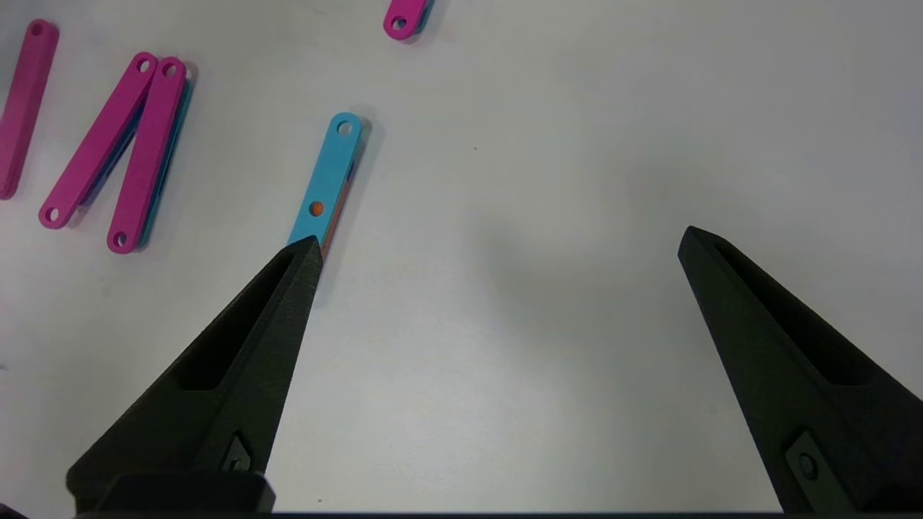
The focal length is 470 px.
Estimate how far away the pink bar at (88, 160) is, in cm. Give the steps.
True size ≈ 12.8 cm
Edge pixels: (48, 227), (153, 56)
Apparent size = √((153 - 48)² + (227 - 56)²) = 201 px
Distance from the camera = focal length × true size / apparent size = 470 × 12.8 / 201 = 29.9 cm
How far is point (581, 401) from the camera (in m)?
0.247
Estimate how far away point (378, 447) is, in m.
0.259
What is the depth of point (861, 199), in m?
0.241
